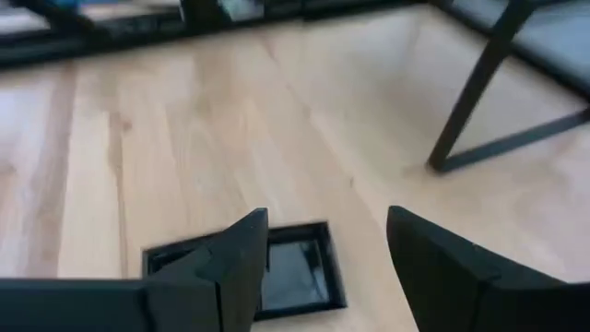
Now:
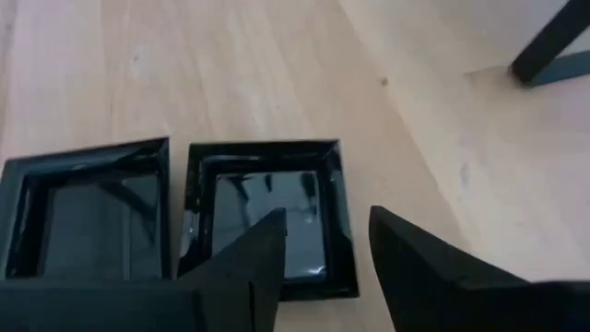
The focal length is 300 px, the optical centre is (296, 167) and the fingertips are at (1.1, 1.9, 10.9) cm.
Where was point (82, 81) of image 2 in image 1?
[167, 197]
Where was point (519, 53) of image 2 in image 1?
[431, 153]
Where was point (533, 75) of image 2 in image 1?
[440, 167]
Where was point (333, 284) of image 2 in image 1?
[332, 303]
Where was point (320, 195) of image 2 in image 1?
[322, 261]
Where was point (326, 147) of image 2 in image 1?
[320, 226]
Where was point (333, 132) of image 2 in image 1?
[324, 216]
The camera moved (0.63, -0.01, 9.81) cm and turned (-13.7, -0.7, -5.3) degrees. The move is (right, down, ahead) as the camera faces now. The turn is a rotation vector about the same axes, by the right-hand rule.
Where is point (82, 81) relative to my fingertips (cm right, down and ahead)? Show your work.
Same point in image 1: (167, 197)
Lens distortion: small
With the camera's turn undone = (167, 197) rotated by (13.7, 0.7, 5.3) degrees = (171, 113)
Shift in x = 171 - 82 = 89 px
Pixels from centre = 171 - 296 = -125 px
Depth = (focal length · move right - pixels from centre · move ahead) / shift = (300 · 0.63 - (-125) · 9.81) / 89 = (189 - (-1226.25)) / 89 = 1415.25 / 89 = 15.9 cm
Right of the camera ≈ -11.5 cm
Down from the camera ≈ -4.6 cm
Offset = (right, down, depth) - fingertips = (-11.5, -4.6, 15.9) - (1.1, 1.9, 10.9) = (-12.6, -6.5, 5.0) cm
Would the fingertips close on that exact spot? no
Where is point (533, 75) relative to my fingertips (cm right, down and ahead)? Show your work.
Same point in image 1: (440, 167)
Lens distortion: small
With the camera's turn undone = (440, 167) rotated by (13.7, 0.7, 5.3) degrees = (451, 108)
Shift in x = 451 - 533 = -82 px
Pixels from centre = 451 - 296 = 155 px
Depth = (focal length · move right - pixels from centre · move ahead) / shift = (300 · 0.63 - 155 · 9.81) / (-82) = (189 - 1520.55) / (-82) = -1331.55 / (-82) = 16.2 cm
Right of the camera ≈ 13.0 cm
Down from the camera ≈ -5.1 cm
Offset = (right, down, depth) - fingertips = (13.0, -5.1, 16.2) - (1.1, 1.9, 10.9) = (11.9, -7.0, 5.3) cm
Would the fingertips close on that exact spot? no
